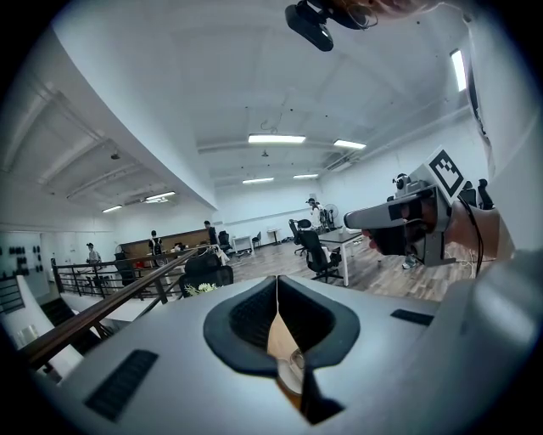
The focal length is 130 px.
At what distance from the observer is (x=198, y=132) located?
2.377m

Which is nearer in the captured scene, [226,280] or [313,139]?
[226,280]

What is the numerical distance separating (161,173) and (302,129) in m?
3.368

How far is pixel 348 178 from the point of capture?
16.147 feet

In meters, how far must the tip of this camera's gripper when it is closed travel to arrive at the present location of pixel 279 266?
3.352

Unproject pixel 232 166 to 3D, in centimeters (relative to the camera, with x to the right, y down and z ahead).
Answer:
(-136.6, -169.8, 420.4)

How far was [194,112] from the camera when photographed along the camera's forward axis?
182.4 cm

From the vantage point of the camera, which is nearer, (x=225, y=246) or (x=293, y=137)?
(x=293, y=137)

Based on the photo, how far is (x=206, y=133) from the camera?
2.487 metres

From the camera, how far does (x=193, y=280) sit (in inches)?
39.91

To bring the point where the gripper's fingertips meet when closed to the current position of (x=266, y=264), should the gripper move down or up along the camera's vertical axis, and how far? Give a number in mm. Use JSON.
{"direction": "down", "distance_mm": 1338}

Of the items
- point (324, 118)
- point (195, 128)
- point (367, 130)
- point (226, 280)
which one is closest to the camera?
point (226, 280)

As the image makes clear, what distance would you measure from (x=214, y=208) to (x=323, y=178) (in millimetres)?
5324

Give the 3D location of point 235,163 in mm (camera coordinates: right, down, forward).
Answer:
(-1224, -1742, 4022)

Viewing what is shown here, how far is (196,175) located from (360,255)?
165.35 inches

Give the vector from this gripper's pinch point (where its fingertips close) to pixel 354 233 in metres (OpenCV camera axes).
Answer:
(1.383, 0.247, 1.829)

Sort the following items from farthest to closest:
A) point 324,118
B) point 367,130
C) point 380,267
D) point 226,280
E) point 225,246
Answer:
point 225,246
point 367,130
point 324,118
point 380,267
point 226,280

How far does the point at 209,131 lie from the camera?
2.436m

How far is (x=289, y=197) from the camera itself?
5873 mm

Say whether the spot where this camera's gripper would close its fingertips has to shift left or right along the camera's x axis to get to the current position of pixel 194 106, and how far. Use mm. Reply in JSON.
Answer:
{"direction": "left", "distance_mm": 1423}

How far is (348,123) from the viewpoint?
2.858 metres

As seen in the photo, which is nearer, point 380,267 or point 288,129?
point 380,267

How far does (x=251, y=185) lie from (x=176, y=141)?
407.7 centimetres

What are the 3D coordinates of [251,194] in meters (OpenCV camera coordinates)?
(-0.900, -0.942, 5.528)

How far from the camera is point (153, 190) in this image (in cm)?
375.8

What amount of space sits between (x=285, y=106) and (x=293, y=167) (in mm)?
3098

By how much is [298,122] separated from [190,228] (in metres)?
5.341
